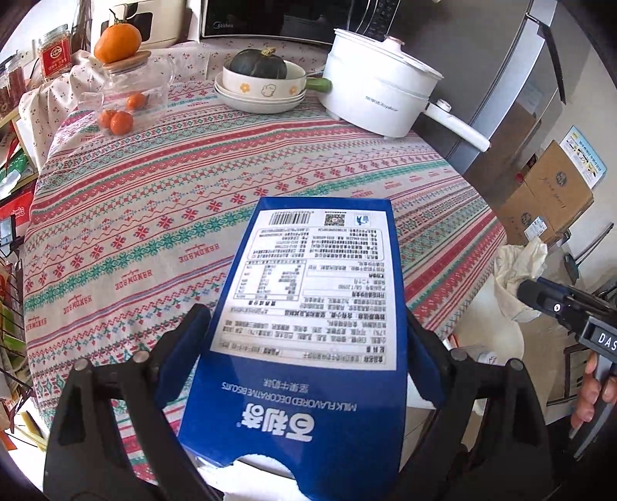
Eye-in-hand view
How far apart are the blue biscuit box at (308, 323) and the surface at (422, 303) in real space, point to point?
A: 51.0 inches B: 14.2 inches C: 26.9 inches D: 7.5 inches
D
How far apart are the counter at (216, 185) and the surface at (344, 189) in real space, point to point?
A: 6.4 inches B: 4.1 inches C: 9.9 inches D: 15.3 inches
A
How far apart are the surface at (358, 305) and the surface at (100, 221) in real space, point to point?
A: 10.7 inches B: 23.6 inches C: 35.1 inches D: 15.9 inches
A
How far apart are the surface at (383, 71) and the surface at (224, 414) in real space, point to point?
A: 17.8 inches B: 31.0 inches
A
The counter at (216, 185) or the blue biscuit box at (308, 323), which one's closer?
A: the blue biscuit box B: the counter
A
